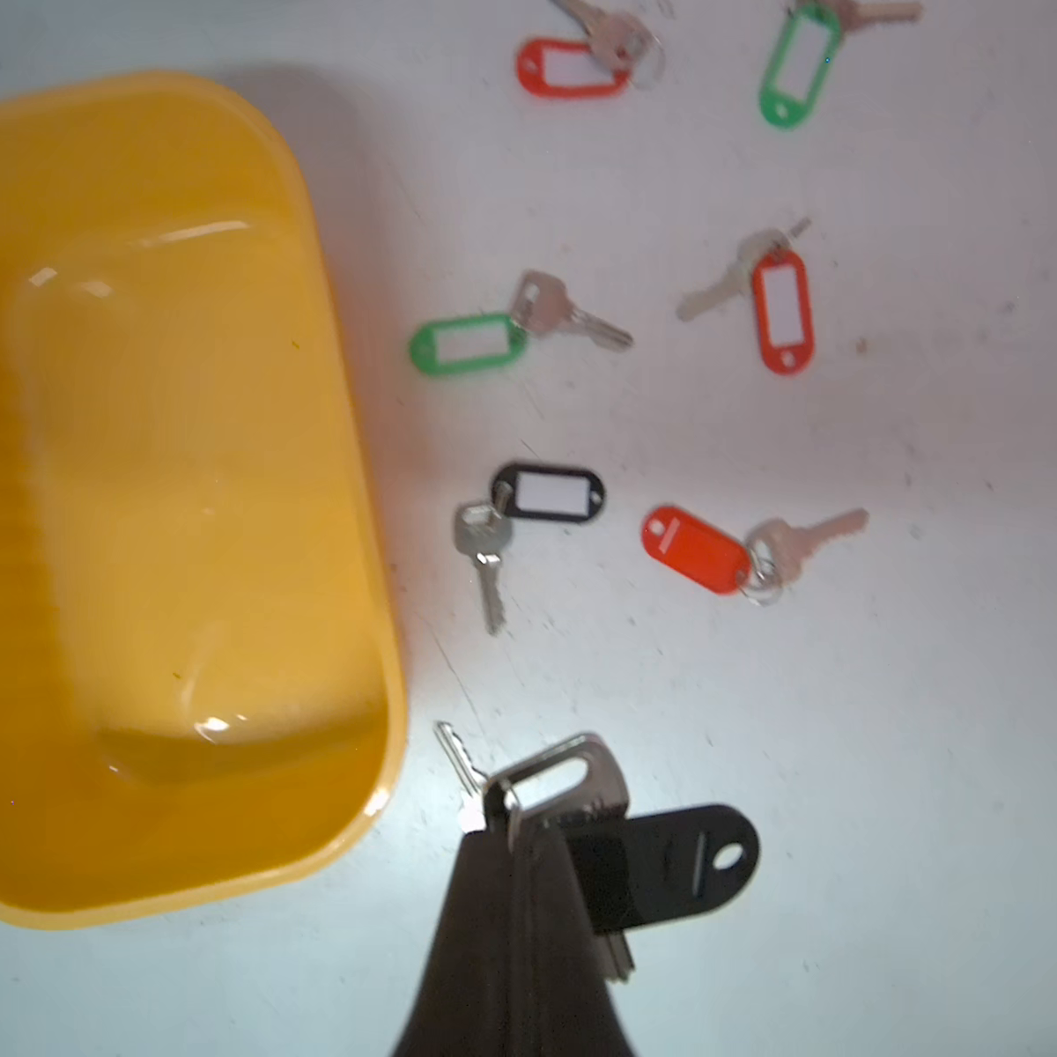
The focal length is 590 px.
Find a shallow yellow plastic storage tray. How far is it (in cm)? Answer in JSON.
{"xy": [98, 438], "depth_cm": 25.1}
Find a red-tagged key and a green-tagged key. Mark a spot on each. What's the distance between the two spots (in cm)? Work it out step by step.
Red-tagged key: pixel (708, 556), depth: about 25.4 cm
Green-tagged key: pixel (474, 343), depth: about 25.2 cm
Offset across the image: about 13.1 cm
Depth offset = 25.4 - 25.2 = 0.2 cm
Total distance = sqrt(offset across the image^2 + depth offset^2) = sqrt(13.1^2 + 0.2^2) = 13.1 cm
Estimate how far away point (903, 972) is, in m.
0.256
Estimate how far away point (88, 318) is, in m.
0.251
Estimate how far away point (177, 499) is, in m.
0.251
